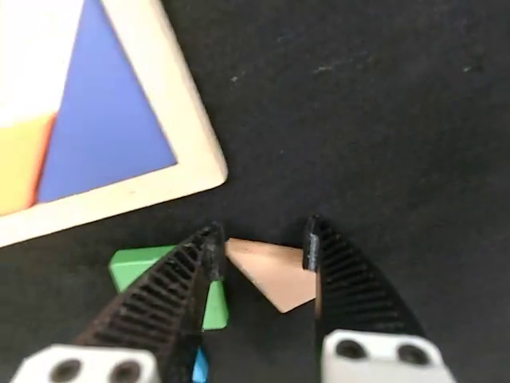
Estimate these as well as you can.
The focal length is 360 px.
[INFO] the tan triangle at pixel <273, 267> physical width: 2.0 centimetres
